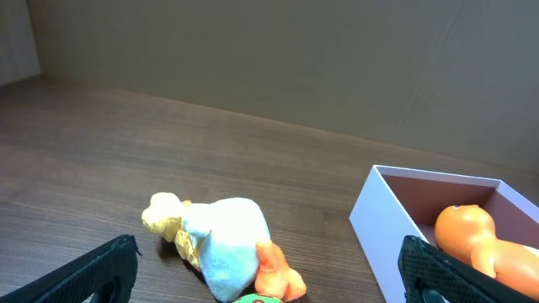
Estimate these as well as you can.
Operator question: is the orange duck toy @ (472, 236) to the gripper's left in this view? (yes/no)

No

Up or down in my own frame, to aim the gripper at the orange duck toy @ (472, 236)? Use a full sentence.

To aim directly at the orange duck toy @ (472, 236), the end effector must shift, in its own frame, down.

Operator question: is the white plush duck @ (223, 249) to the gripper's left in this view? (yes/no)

Yes

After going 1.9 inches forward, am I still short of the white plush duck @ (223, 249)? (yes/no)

Yes

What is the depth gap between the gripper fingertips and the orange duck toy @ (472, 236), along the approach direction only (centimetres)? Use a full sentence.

The forward offset of the orange duck toy @ (472, 236) from the gripper's fingertips along the approach axis is 17.2 centimetres.

